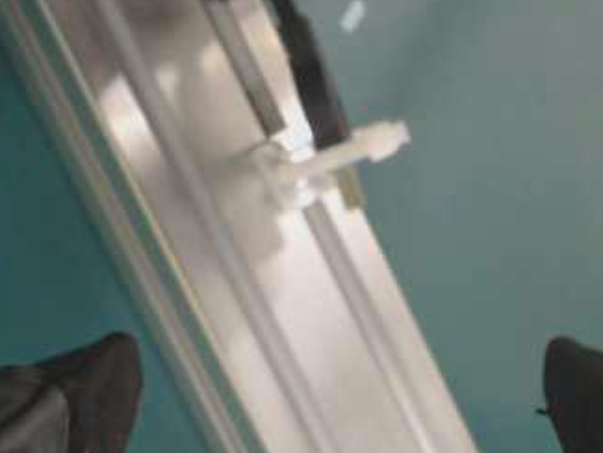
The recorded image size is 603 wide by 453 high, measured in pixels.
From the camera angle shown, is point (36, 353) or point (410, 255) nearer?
point (36, 353)

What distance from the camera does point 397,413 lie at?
31.1cm

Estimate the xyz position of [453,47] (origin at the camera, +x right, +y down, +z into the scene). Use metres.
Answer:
(0.050, -0.058, 0.387)

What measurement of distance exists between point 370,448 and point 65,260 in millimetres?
91

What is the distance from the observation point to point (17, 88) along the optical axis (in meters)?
0.302

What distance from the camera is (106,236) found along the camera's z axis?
30.2cm

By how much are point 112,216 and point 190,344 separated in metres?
0.037

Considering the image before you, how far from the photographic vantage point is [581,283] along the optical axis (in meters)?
0.396

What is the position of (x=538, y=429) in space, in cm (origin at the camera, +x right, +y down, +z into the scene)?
(7.6, 6.5, 37.3)

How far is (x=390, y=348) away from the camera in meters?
0.314

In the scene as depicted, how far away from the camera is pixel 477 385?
14.29 inches

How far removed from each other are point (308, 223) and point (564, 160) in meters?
0.131

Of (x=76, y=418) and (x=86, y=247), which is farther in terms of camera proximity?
(x=86, y=247)

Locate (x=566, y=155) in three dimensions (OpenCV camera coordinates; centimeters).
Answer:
(9.1, -2.5, 40.5)

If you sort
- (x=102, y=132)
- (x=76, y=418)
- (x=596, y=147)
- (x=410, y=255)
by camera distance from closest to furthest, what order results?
(x=76, y=418)
(x=102, y=132)
(x=410, y=255)
(x=596, y=147)

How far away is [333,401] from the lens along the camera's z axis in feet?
0.988

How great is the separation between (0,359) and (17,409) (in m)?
0.176

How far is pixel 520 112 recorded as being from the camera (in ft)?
1.304

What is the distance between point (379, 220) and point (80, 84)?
0.109m

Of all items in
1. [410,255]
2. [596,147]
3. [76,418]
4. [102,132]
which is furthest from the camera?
[596,147]

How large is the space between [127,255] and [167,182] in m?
0.022

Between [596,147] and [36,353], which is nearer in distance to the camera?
[36,353]

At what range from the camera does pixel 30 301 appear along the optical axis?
0.292 m
